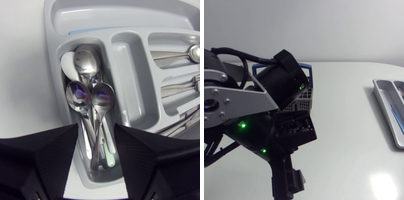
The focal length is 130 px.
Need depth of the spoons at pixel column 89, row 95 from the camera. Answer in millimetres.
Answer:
144 millimetres
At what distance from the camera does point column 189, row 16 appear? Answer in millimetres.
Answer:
212 millimetres
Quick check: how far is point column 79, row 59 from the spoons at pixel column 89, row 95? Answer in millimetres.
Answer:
47 millimetres
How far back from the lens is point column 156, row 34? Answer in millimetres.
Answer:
152 millimetres
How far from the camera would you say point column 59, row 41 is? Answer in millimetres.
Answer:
133 millimetres
